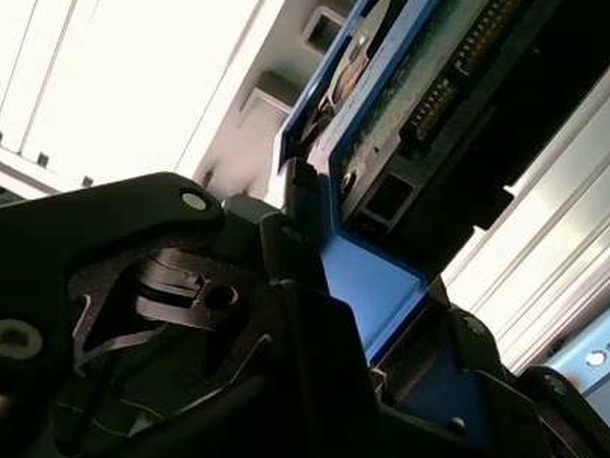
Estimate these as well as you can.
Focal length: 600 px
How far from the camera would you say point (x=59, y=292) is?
About 3.0 inches.
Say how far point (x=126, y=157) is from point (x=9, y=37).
About 4.8 inches.
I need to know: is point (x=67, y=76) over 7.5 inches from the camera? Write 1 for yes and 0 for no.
1
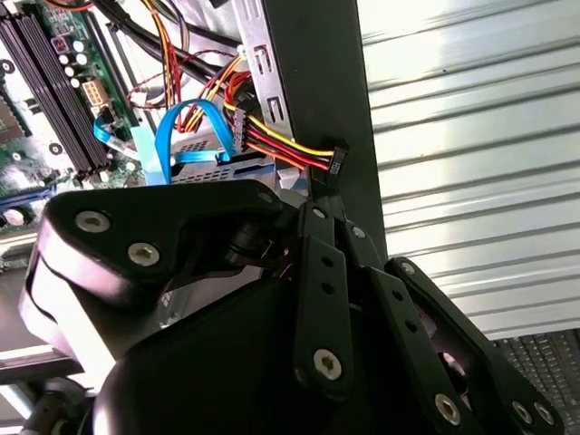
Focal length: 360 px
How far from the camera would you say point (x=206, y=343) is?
About 2.6 inches.
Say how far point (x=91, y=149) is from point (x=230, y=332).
About 12.5 inches.
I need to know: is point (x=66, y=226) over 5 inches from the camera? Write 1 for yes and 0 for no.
0
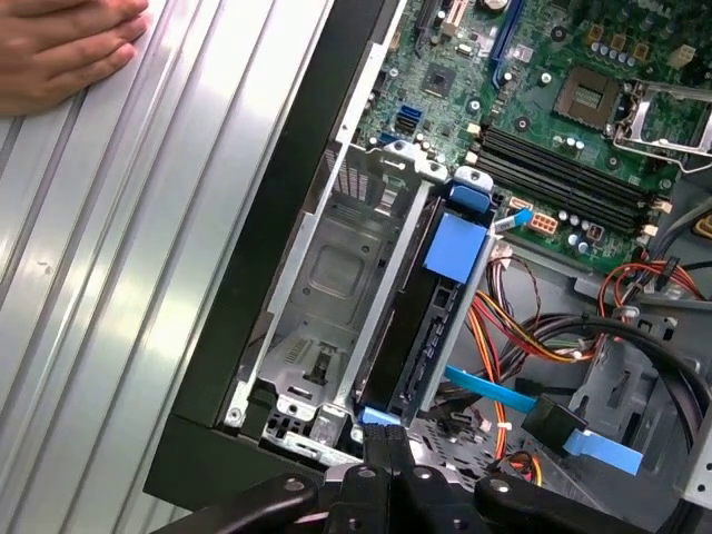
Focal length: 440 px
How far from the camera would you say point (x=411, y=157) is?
About 7.5 inches.
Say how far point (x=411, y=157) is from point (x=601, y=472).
About 9.9 inches.
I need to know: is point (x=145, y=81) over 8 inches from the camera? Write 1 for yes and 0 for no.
1
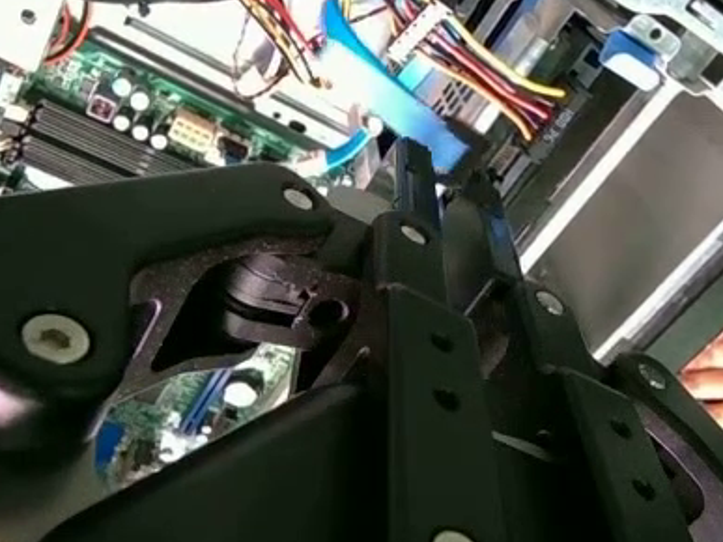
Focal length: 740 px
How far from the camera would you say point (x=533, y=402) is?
About 4.1 inches.
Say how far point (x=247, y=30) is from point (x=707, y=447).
About 11.2 inches.
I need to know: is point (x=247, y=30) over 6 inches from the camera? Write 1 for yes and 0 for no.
1
